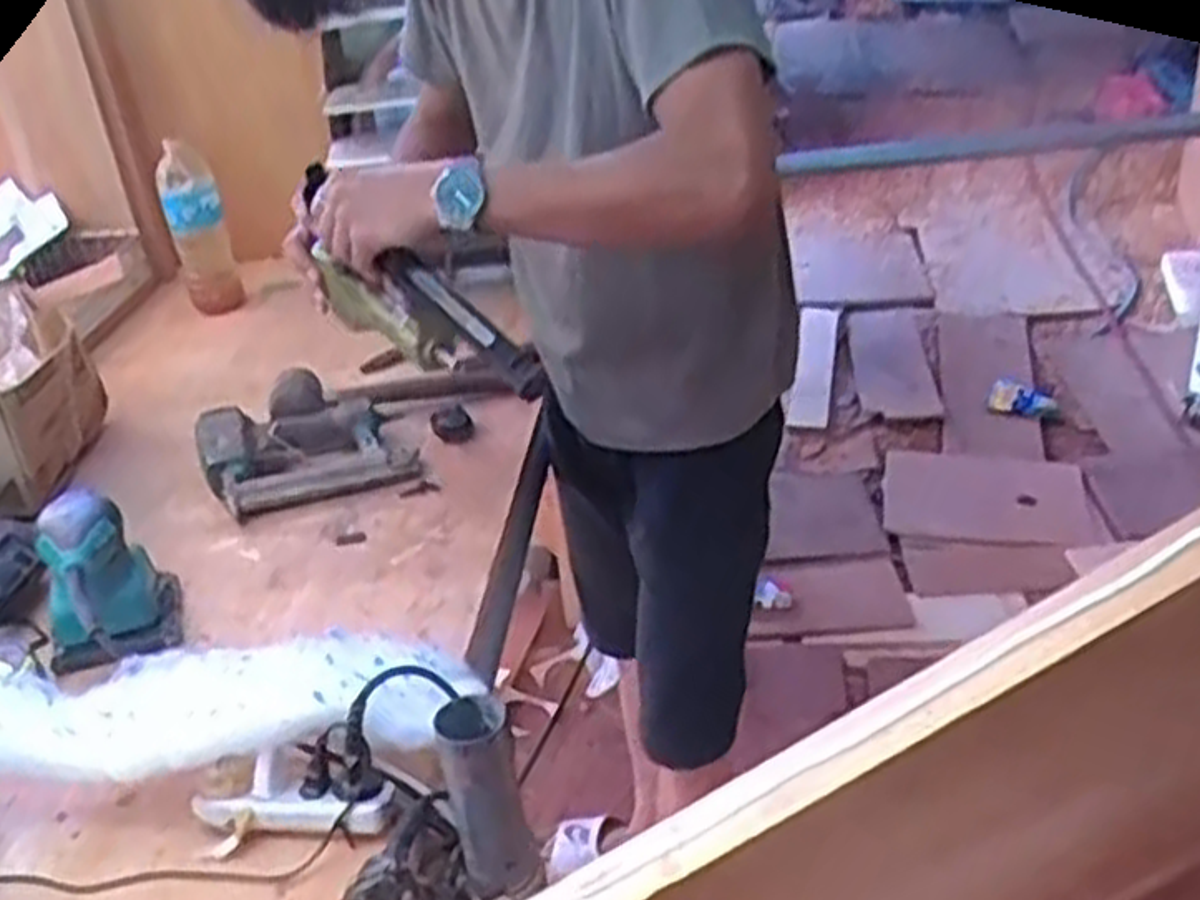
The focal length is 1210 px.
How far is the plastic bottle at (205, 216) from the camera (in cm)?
175.3
